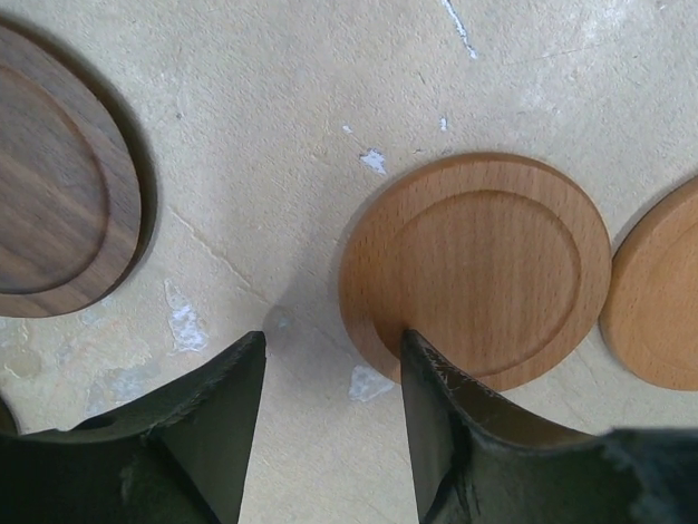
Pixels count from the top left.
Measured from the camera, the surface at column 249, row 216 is 136 mm away.
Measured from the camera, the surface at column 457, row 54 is 117 mm away.
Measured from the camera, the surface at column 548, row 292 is 143 mm away.
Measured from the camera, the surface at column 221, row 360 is 113 mm away.
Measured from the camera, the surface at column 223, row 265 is 143 mm away.
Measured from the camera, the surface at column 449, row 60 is 118 mm away.
